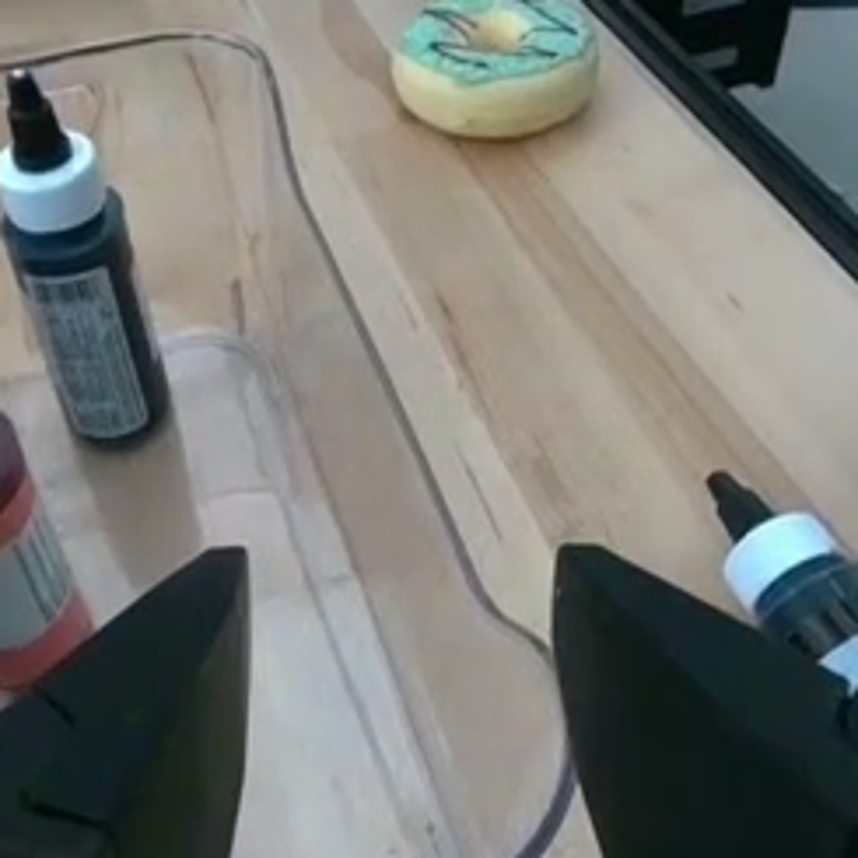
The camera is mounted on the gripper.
(1) The arm must reach the doughnut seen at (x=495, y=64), starting from the bottle seen at (x=68, y=239); which direction across the image is that, left or right?
a. left b. right
Solution: b. right
(2) If the bottle seen at (x=68, y=239) were pushed directly toward the centre of the photo, which way would it move in the image, right or left?
a. right b. left
Solution: a. right
(3) Relative to the bottle seen at (x=68, y=239), does the doughnut belong to the background or the foreground of the shot?
a. the foreground b. the background
Solution: b. the background
(4) A shout from the camera bounces off each object. Which of the doughnut or the bottle seen at (x=68, y=239) sends its echo back slower?
a. the bottle b. the doughnut
Solution: b. the doughnut
